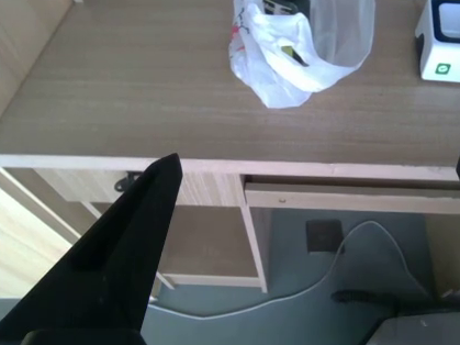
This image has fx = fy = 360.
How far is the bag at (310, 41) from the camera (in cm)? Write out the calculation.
Real size: about 20.0 cm
Edge pixels: (230, 41), (372, 41)
Size in the image = 372 - 230 = 142 px
Depth = focal length * real size / size in the image = 360 * 20.0 / 142 = 50.7 cm
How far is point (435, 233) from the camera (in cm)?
104.6
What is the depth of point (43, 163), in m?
0.444
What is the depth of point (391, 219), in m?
1.145
